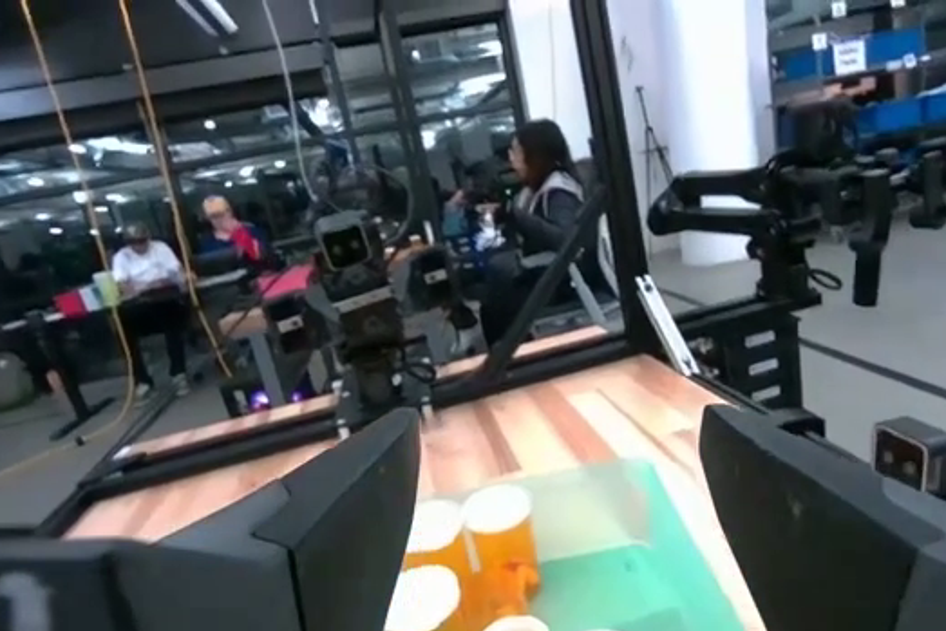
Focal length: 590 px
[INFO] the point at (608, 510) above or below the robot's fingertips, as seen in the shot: below
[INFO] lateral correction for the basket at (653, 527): right
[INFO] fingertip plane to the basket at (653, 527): 0.25 metres
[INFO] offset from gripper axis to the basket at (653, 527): right by 0.09 metres, down by 0.22 metres
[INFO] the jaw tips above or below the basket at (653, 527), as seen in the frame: above
